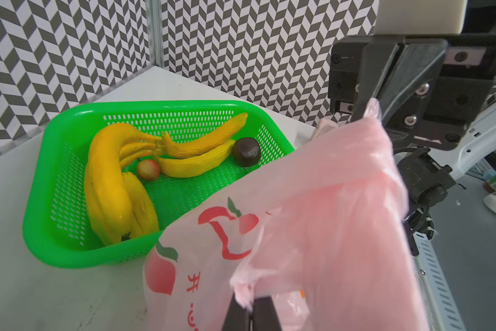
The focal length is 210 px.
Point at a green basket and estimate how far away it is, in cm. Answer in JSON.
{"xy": [53, 138], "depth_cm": 28.5}
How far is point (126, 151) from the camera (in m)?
0.342
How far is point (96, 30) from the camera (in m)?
0.482
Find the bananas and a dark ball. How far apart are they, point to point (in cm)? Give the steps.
Bananas: pixel (109, 180), depth ≈ 25.4 cm
Dark ball: pixel (245, 151), depth ≈ 42.9 cm
Difference across the image ≈ 17.4 cm
Depth difference = 42.9 - 25.4 = 17.5 cm
Straight-line distance = sqrt(difference across the image^2 + depth difference^2) = sqrt(17.4^2 + 17.5^2) = 24.7 cm
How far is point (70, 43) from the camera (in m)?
0.435
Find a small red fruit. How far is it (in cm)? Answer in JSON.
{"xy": [147, 170], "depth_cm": 36.1}
